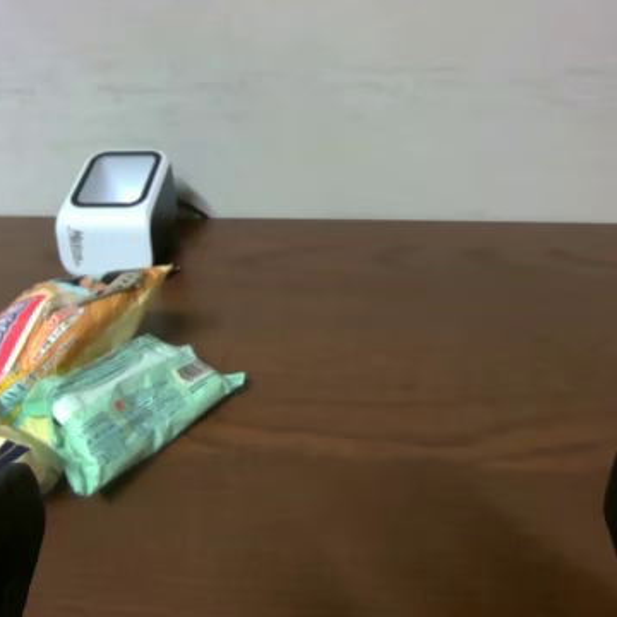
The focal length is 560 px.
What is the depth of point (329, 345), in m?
0.411
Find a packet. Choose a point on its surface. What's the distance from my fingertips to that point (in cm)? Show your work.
Where the fingertips would meet: pixel (310, 510), depth ≈ 9.5 cm
Packet: pixel (124, 403), depth ≈ 31.2 cm
Ahead = object depth - fingertip depth = 31.2 - 9.5 = 21.7 cm
Right of the fingertips ≈ -10.5 cm
Down from the fingertips ≈ 2.0 cm
Total distance = √(ahead² + right² + down²) = √(21.7² + (-10.5)² + 2.0²) = 24.2 cm
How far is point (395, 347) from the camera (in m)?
0.406
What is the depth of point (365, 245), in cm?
55.2
